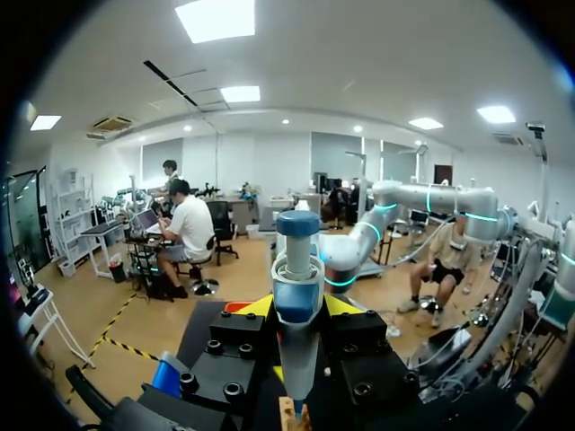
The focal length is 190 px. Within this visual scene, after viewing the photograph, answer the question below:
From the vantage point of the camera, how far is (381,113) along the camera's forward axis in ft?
10.28

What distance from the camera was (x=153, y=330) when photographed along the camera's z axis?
1209 millimetres

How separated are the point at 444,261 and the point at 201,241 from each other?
2394mm

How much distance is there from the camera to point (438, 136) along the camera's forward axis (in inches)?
144.26

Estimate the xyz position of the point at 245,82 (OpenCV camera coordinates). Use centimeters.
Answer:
(-70.2, -198.1, 204.4)

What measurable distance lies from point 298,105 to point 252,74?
57.97 inches

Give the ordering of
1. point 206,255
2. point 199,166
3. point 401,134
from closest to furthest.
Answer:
point 206,255 → point 401,134 → point 199,166

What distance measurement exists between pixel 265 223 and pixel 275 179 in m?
3.31

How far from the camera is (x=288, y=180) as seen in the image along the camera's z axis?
5.23 m

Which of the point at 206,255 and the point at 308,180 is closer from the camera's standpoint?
the point at 206,255

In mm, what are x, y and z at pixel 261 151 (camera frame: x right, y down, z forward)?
(-936, -1996, 4886)

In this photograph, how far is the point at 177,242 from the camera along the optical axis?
67.99 inches

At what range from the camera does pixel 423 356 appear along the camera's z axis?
81.0 cm

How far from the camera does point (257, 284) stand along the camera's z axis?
223.7 cm

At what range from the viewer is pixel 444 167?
4.96m

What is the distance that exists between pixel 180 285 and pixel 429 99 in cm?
433.4

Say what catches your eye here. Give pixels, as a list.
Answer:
- pipette (296, 235)

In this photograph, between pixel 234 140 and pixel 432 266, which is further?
pixel 234 140
